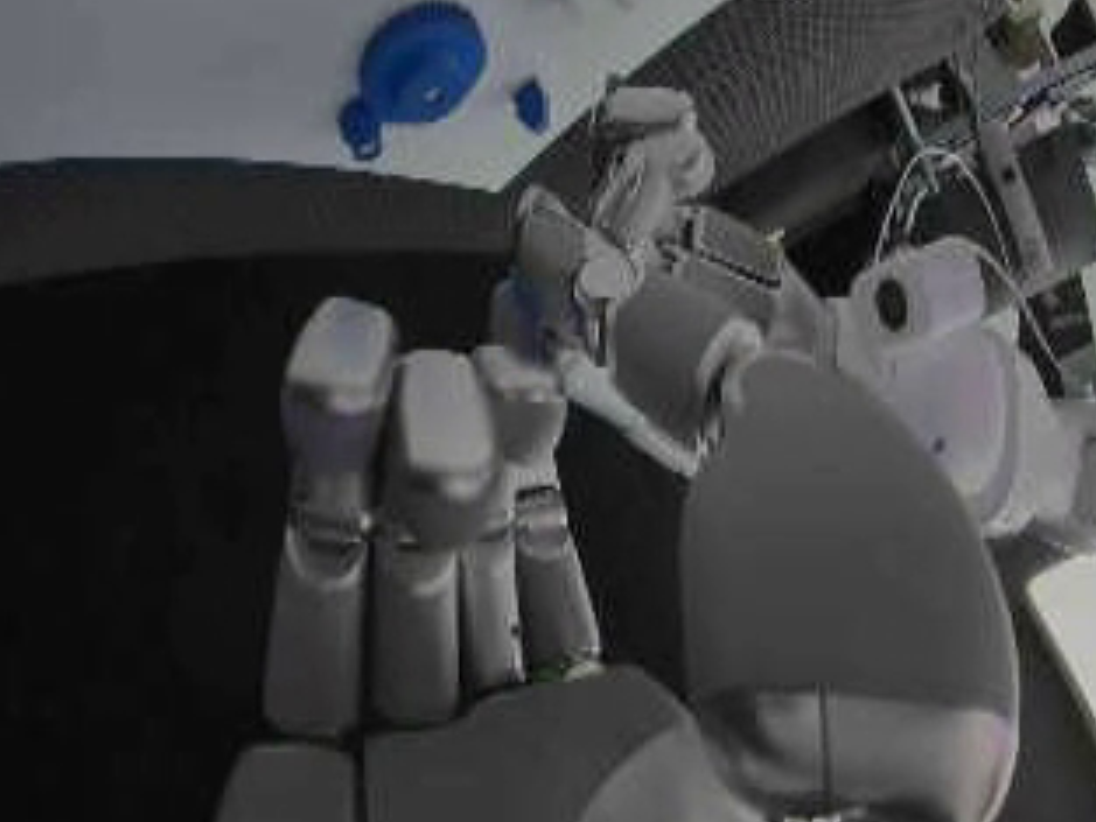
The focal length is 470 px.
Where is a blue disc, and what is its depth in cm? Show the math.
Location: (421, 64)
Opposite edges: (421, 5), (421, 124)
Apparent size = 124 - 5 = 119 px
Physical size: about 4.7 cm
Distance from the camera = focal length * physical size / apparent size = 470 * 4.7 / 119 = 18.6 cm
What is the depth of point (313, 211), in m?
0.27
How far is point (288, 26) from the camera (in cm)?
13.9
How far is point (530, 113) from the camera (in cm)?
25.8
